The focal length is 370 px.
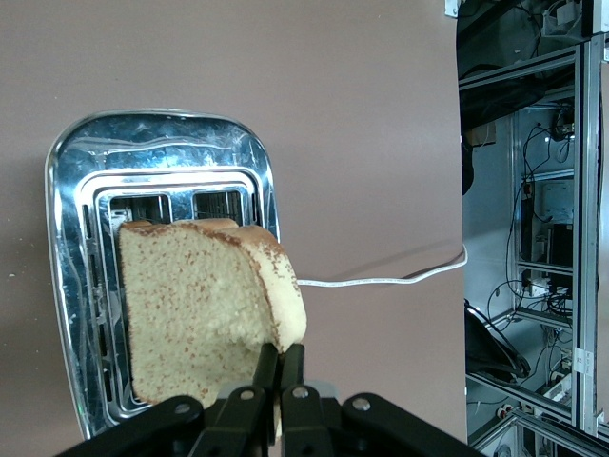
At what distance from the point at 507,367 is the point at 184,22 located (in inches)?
57.50

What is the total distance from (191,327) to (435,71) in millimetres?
611

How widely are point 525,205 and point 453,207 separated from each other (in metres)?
1.608

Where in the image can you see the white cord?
[381,280]

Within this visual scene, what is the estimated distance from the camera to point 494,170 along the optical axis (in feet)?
5.987

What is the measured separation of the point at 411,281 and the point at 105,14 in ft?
1.813

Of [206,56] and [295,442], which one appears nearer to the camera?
[295,442]

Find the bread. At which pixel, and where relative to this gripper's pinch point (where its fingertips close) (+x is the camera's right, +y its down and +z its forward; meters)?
(195, 308), offset (-0.044, -0.021, 0.016)

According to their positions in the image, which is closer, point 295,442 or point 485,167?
point 295,442

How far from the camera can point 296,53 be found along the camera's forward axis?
1.592 ft

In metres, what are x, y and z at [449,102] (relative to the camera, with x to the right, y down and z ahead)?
(0.253, -0.226, 0.649)

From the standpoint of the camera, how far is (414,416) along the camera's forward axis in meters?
0.103

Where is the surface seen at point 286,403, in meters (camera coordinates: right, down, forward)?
(-0.006, 0.053, 0.112)

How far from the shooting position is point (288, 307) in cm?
15.2

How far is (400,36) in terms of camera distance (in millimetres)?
577

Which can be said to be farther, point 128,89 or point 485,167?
point 485,167

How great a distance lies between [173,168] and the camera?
24.7cm

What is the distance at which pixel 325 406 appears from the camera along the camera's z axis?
0.116m

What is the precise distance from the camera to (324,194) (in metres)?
0.526
